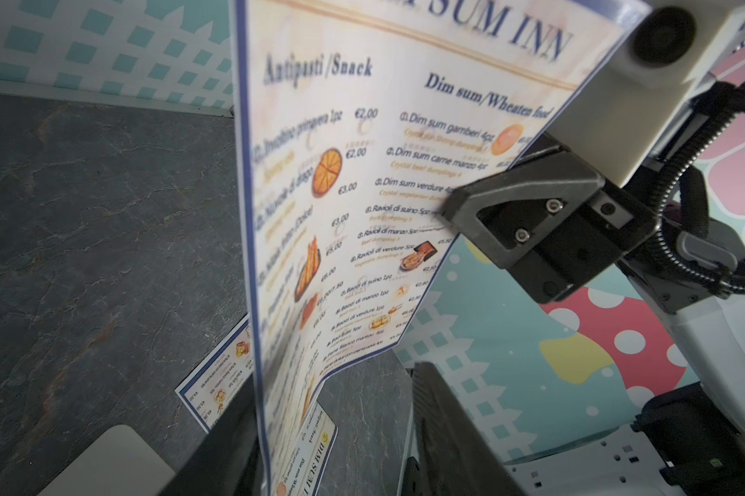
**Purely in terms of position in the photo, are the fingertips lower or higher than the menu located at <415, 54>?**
lower

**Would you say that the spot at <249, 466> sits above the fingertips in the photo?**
no

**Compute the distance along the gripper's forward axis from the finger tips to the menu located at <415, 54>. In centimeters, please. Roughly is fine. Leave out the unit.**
3

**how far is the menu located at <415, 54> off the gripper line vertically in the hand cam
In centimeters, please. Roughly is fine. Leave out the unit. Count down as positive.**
-9

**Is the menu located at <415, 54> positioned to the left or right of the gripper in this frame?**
right

